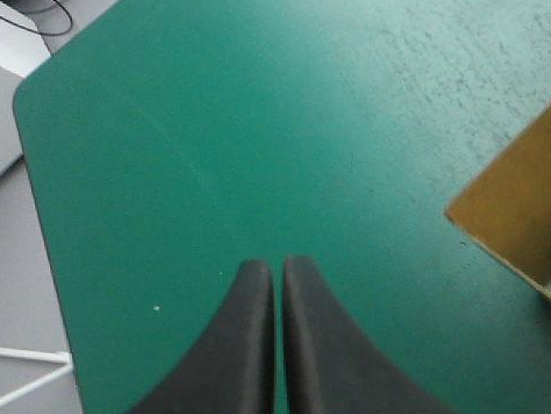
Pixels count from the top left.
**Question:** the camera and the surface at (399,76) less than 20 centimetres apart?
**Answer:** No.

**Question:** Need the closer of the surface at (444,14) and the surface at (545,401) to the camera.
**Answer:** The surface at (545,401).

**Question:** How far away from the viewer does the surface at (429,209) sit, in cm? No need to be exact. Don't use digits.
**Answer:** Forty-three centimetres.

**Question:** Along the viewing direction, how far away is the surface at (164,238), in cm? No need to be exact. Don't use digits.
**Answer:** Fifty-four centimetres.

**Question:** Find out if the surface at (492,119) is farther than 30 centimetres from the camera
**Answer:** Yes.

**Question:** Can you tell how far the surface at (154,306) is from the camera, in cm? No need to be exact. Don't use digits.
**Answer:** Fifty-three centimetres.

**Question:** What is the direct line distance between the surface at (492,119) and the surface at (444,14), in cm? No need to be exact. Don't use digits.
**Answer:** Ten centimetres.

